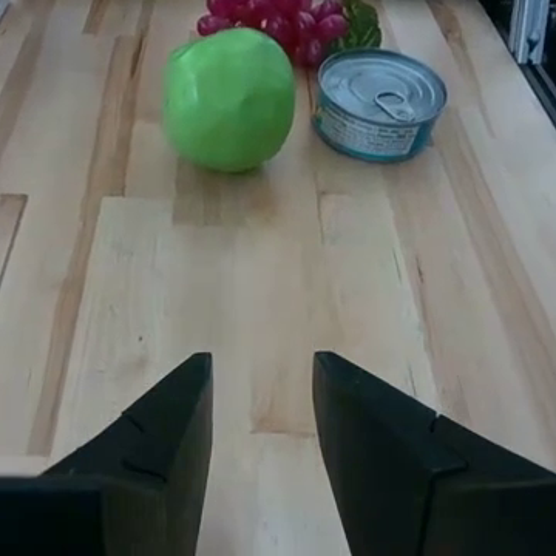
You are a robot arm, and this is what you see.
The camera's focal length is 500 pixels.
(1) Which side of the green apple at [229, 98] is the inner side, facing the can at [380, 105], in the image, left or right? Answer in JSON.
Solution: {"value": "right"}
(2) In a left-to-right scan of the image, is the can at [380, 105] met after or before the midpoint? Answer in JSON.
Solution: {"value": "after"}
